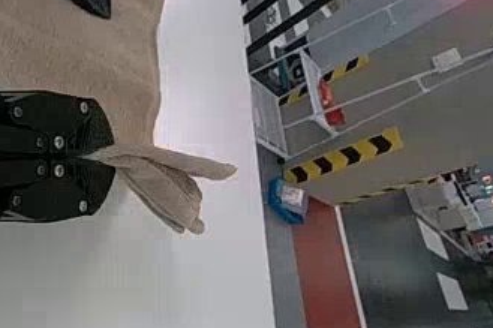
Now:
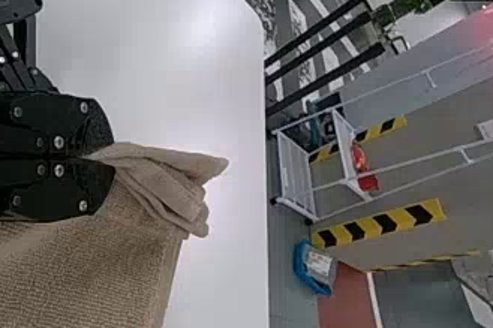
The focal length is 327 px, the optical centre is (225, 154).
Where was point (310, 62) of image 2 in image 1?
[276, 6]
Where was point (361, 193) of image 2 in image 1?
[329, 129]
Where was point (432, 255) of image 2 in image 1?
[391, 184]
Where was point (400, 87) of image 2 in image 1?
[363, 26]
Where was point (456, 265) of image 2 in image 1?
[411, 198]
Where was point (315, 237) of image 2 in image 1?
[288, 174]
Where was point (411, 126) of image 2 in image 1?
[372, 64]
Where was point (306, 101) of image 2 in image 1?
[274, 46]
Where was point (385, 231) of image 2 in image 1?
[350, 162]
